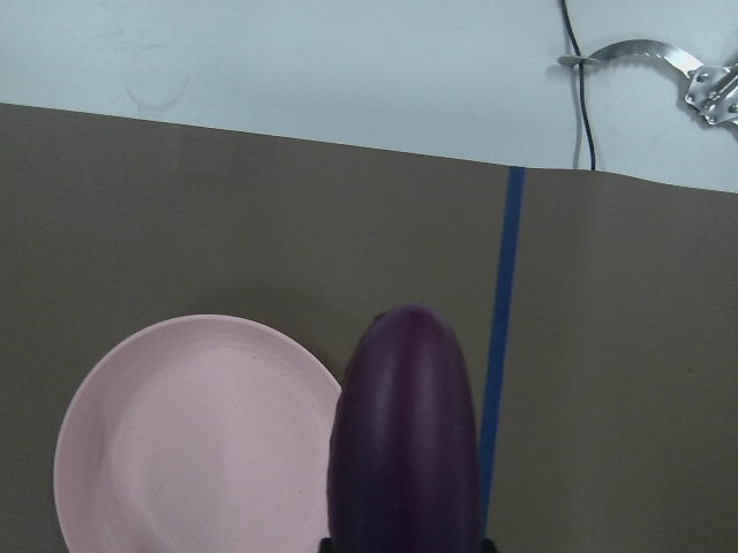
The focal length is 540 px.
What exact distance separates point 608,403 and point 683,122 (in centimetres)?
26.0

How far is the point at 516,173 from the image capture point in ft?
1.167

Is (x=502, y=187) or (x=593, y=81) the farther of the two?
(x=593, y=81)

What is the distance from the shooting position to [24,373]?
0.372m

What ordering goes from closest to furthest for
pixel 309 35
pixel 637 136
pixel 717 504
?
pixel 717 504, pixel 637 136, pixel 309 35

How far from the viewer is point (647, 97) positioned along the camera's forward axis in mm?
451

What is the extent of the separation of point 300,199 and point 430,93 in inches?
6.94

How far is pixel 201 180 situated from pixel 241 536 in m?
0.240

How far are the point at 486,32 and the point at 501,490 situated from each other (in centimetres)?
37.2

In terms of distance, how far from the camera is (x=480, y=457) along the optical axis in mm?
344

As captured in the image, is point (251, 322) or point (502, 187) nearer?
point (251, 322)

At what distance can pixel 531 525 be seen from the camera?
33.9 centimetres

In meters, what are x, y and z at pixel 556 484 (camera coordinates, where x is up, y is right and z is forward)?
(-0.131, 0.119, 0.340)

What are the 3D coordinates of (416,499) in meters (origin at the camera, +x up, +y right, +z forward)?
(-0.056, 0.012, 0.136)

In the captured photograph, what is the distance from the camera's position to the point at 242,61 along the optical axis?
481 mm

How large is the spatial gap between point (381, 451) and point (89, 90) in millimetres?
487

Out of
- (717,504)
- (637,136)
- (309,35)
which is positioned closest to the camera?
(717,504)

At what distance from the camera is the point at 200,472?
35.1 cm

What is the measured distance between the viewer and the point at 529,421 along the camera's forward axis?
344 mm

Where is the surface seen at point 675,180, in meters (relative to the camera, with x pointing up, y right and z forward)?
(0.082, 0.253, 0.442)

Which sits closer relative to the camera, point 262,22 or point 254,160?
point 254,160

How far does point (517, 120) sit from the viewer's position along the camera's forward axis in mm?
457

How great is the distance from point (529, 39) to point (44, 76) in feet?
1.450
